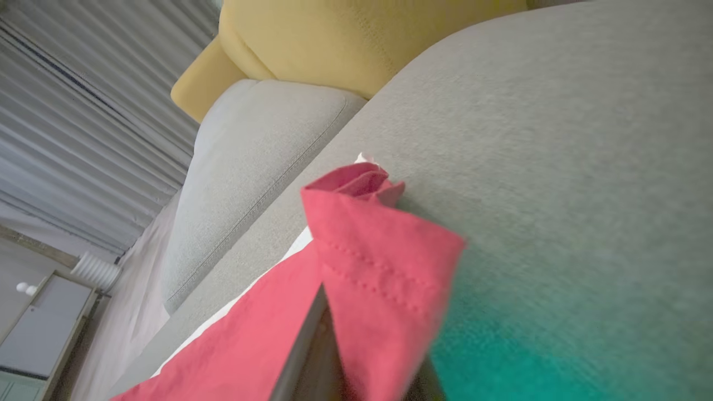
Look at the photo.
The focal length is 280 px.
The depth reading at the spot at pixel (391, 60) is 43 cm.
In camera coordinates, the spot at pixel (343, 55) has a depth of 47 cm.
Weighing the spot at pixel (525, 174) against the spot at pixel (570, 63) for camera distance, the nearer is the spot at pixel (525, 174).
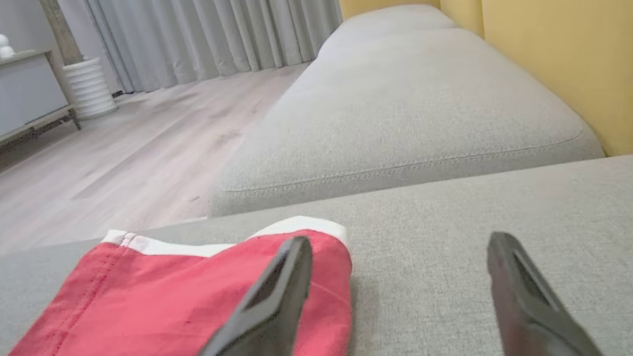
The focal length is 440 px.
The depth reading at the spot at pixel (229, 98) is 295 cm.
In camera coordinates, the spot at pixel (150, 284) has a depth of 27 cm.
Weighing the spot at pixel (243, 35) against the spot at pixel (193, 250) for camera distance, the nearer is the spot at pixel (193, 250).
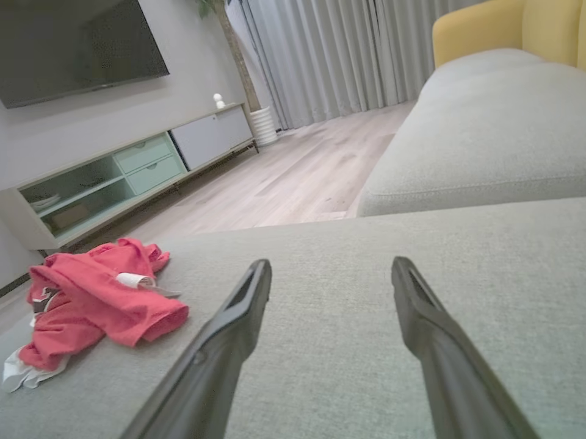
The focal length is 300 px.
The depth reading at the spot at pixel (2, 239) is 176 cm.
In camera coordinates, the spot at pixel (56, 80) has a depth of 197 cm.
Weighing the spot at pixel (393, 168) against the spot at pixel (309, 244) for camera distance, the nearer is the spot at pixel (309, 244).
